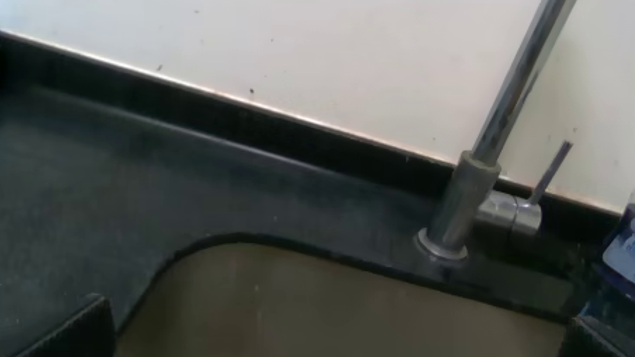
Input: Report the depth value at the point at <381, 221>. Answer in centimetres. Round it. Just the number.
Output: 47
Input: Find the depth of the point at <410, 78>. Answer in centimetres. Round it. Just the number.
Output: 49
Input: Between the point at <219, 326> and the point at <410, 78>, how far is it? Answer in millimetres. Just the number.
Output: 314
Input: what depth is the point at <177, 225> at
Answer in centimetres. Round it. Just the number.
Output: 38
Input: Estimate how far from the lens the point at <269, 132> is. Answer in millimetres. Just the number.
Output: 514
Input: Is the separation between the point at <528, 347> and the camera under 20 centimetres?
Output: No
